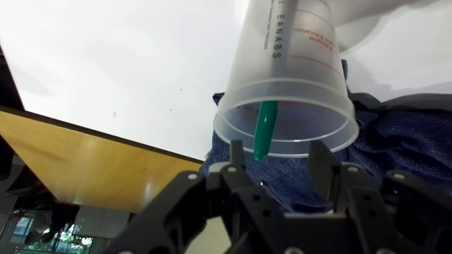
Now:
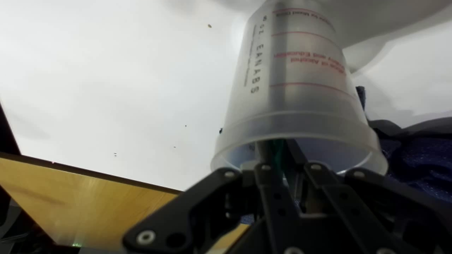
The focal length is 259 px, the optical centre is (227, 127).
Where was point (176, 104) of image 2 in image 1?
[172, 67]
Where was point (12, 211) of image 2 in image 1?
[16, 166]
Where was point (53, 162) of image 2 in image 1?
[55, 119]
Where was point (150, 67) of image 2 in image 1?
[149, 30]
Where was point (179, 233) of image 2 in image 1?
on the gripper
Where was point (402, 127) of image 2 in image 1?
[381, 101]
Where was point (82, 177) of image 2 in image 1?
[83, 136]
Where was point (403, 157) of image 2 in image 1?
[377, 127]
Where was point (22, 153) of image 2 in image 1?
[25, 108]
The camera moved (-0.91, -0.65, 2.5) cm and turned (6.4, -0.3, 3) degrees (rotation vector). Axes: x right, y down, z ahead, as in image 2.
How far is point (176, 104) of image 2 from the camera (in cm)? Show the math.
Match in image 1: (172, 67)
Lens distortion: small
Corrected for the turn = (172, 67) rotated by (-6.4, 0.3, -3) degrees = (172, 100)
Parallax in x = 172 - 176 = -4 px, too small to triangulate
Depth ≈ 30.0 cm
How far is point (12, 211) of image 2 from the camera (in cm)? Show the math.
Match in image 1: (16, 166)
Lens distortion: small
Corrected for the turn = (16, 166) rotated by (-6.4, 0.3, -3) degrees = (16, 207)
Parallax in x = 16 - 12 = 4 px, too small to triangulate
Depth ≈ 129.0 cm
